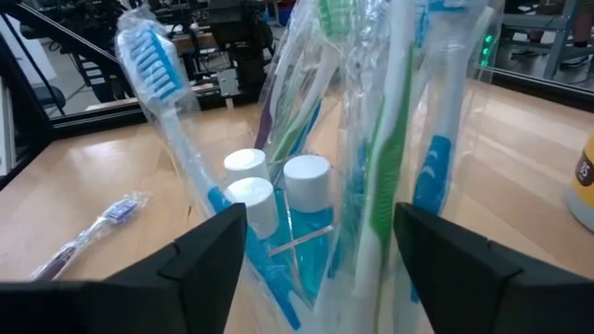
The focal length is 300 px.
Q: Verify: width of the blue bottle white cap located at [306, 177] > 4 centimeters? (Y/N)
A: N
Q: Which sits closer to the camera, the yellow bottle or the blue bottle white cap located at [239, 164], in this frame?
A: blue bottle white cap
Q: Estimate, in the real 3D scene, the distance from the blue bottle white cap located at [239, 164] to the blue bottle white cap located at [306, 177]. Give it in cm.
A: 4
